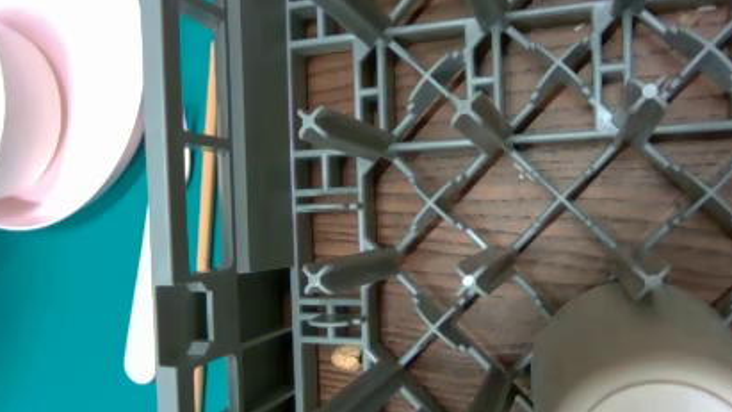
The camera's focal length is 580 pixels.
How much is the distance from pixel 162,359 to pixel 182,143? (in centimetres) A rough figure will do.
8 centimeters.
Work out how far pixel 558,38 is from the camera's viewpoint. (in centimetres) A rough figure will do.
25 centimeters.
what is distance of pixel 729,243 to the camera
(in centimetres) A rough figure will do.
23 centimeters.
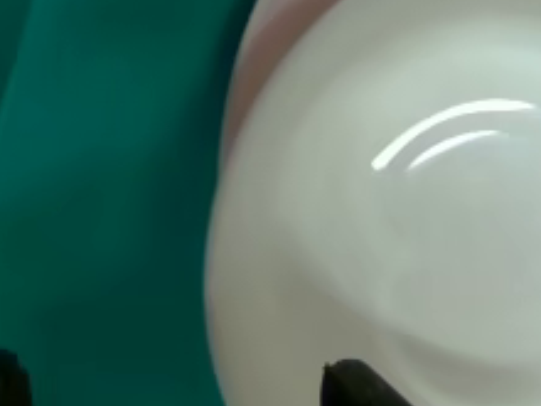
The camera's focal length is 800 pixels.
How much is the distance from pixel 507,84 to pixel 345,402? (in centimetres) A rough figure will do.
11 centimeters.
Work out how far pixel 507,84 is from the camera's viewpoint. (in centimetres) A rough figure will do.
17 centimeters.
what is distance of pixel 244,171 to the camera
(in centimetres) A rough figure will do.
15 centimeters.
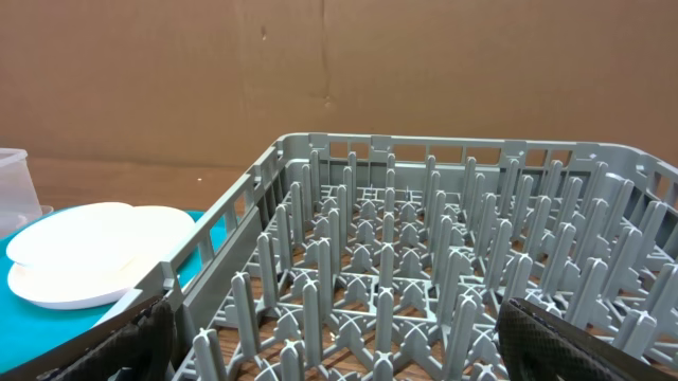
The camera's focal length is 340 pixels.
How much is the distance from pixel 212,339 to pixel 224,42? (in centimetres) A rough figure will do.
52 centimeters.
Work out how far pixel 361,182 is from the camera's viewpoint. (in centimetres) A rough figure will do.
50 centimeters.
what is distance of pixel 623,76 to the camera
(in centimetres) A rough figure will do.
49 centimeters.
